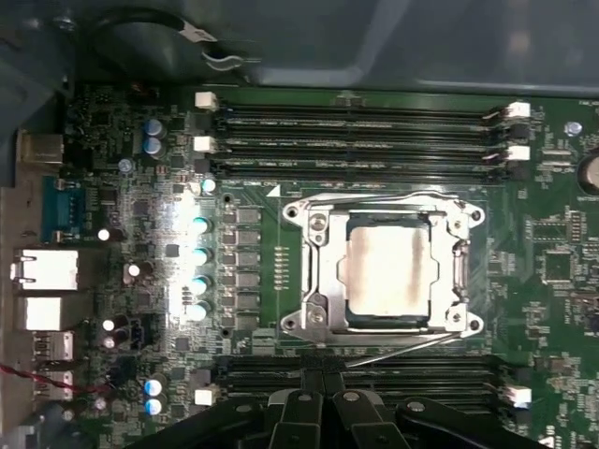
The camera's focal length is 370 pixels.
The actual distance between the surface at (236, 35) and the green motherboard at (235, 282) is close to 11.1cm.
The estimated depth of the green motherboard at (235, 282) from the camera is 18.5cm.
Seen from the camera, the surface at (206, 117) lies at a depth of 16.9cm.
